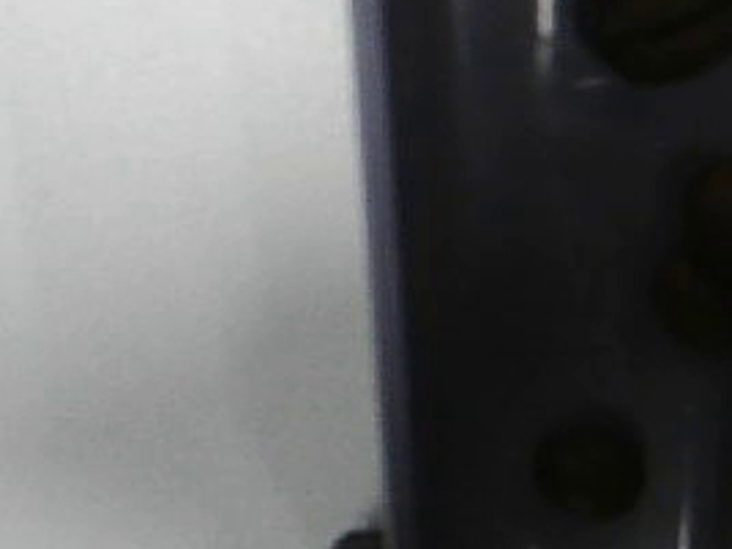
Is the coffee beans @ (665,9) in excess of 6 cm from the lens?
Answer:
Yes.
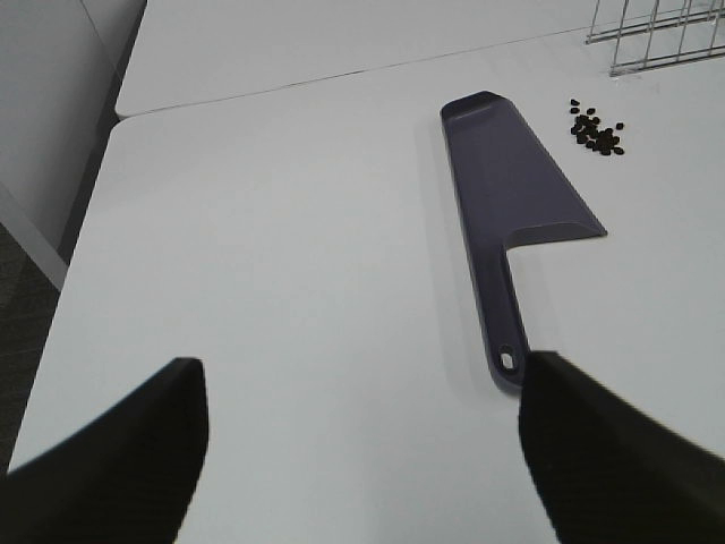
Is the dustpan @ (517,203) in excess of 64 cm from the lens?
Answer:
No.
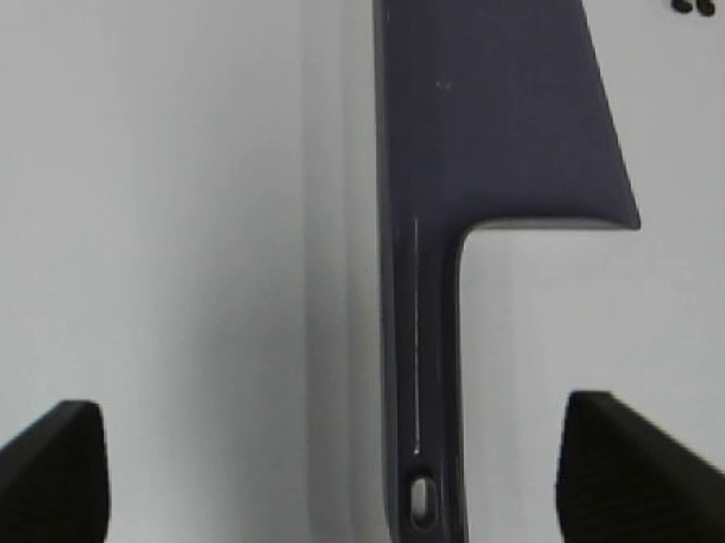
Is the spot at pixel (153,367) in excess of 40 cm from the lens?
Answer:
No.
